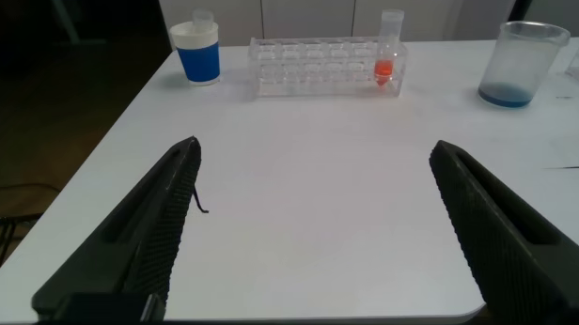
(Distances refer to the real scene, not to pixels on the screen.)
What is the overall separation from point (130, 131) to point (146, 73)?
232.2 centimetres

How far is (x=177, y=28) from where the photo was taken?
0.505 metres

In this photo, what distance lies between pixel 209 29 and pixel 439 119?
1.285 ft

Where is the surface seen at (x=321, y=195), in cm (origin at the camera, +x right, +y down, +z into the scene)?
(3.5, 3.6, 33.3)

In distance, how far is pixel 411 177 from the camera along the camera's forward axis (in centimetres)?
35.1

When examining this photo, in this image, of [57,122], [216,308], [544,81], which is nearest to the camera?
[216,308]

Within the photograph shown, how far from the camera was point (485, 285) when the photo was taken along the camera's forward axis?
0.280 ft

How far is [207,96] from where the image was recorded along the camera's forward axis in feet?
1.659

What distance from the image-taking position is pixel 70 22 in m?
2.979

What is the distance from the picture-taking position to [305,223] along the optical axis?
306mm

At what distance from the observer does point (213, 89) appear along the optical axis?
52.3cm

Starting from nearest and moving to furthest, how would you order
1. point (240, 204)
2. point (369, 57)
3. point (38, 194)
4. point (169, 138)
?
1. point (240, 204)
2. point (169, 138)
3. point (369, 57)
4. point (38, 194)

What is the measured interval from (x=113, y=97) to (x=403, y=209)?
2.370 m

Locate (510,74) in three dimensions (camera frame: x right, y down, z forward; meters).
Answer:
(0.314, -0.125, 0.428)

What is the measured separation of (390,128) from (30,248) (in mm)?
434

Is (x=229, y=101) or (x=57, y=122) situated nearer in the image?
(x=229, y=101)

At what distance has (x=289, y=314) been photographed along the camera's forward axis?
0.241 m

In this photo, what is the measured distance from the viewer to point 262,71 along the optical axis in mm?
473

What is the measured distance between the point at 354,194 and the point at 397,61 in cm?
24.6

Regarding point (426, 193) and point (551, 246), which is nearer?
point (551, 246)

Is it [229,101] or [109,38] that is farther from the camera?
[109,38]

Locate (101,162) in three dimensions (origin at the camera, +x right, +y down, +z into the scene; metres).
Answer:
(-0.240, -0.001, 0.383)

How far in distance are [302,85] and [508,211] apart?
0.426 metres
